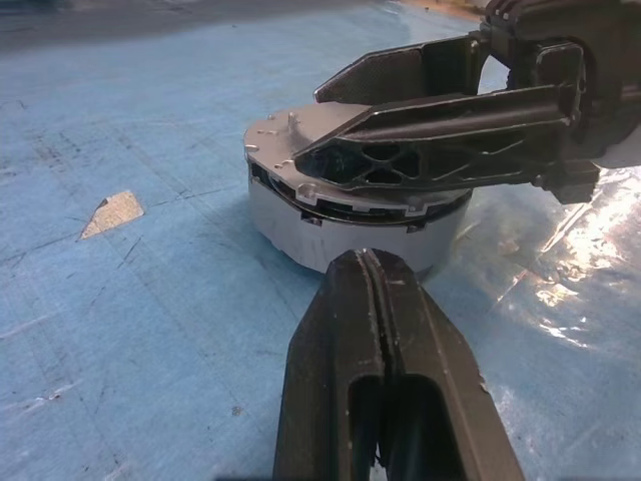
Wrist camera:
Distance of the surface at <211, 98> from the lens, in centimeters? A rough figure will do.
Approx. 30 centimetres
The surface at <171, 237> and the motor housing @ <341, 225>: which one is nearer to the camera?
The motor housing @ <341, 225>
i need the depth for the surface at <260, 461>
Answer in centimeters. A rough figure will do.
Approx. 10 centimetres
